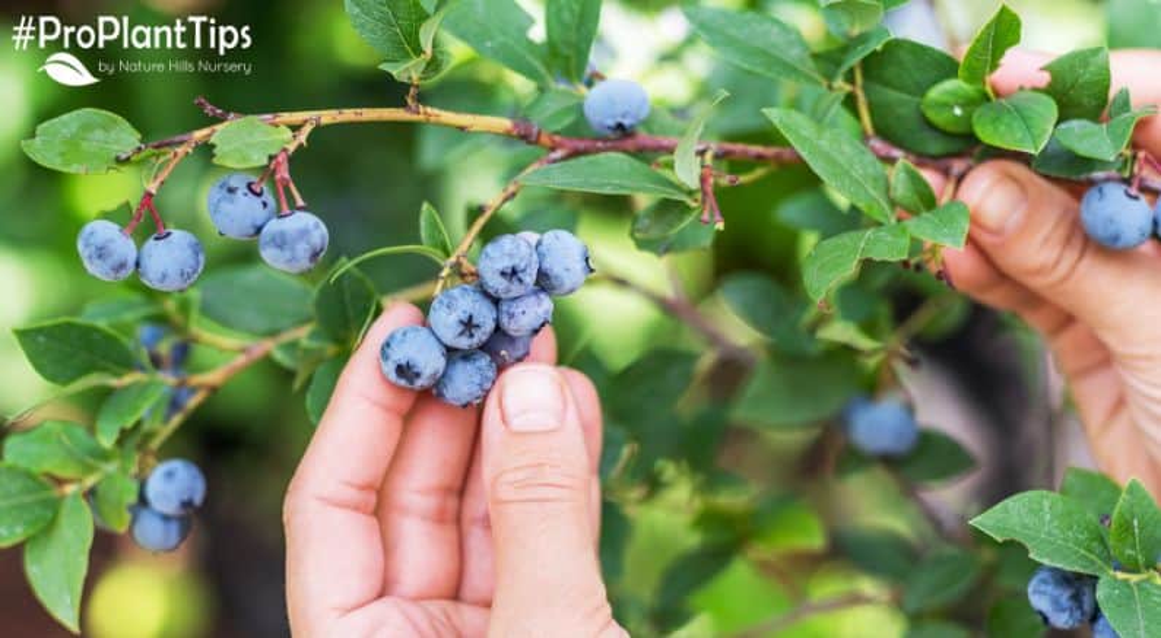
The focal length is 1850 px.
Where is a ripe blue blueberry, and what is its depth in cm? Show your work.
Location: (294, 241)
Edge pixels: (259, 250), (327, 232)
Size in pixels = sqrt((327 - 259)^2 + (250 - 232)^2) = 70 px
Actual size ≈ 1.4 cm
Distance = focal length * actual size / size in pixels = 1850 * 1.4 / 70 = 37.0 cm
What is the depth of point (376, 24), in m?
0.382
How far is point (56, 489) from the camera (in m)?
0.440
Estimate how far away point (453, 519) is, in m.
0.451
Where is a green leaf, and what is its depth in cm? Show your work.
Location: (605, 177)
Edge pixels: (525, 175), (687, 194)
Size in pixels = sqrt((687 - 525)^2 + (194 - 175)^2) = 163 px
Actual size ≈ 3.4 cm
Distance = focal length * actual size / size in pixels = 1850 * 3.4 / 163 = 38.6 cm
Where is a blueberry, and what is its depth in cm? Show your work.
Location: (1062, 597)
Edge pixels: (1028, 581), (1096, 610)
Size in pixels = sqrt((1096 - 1028)^2 + (610 - 581)^2) = 74 px
Actual size ≈ 1.6 cm
Distance = focal length * actual size / size in pixels = 1850 * 1.6 / 74 = 40.0 cm
